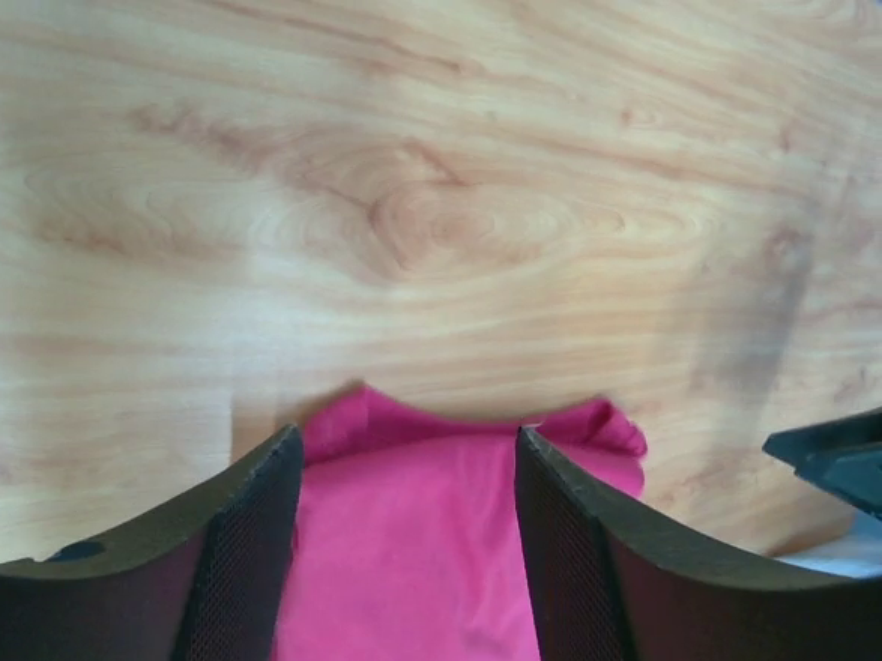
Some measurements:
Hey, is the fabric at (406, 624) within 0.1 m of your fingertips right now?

nope

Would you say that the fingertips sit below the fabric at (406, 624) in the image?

nope

